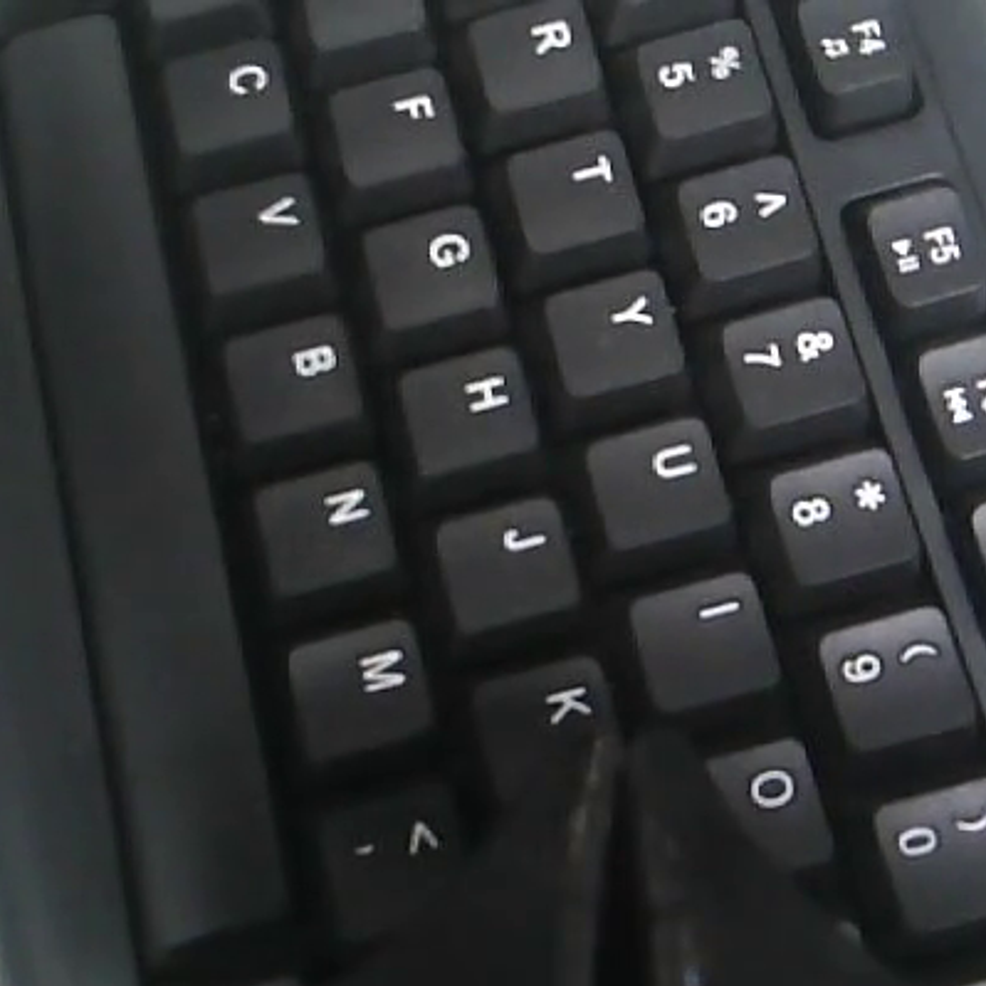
Question: How far above or below the gripper's pointing line is the keyboard at 433,394 in the wrist camera image in centimeters? Number only. Positive means down.
Answer: -4.0

Question: Please estimate how far the keyboard at 433,394 lies ahead of the gripper tips along its pointing axis. (in centimeters) Number only.
Answer: 4.1

Question: In image terms, is the keyboard at 433,394 left of the end effector?
Answer: yes

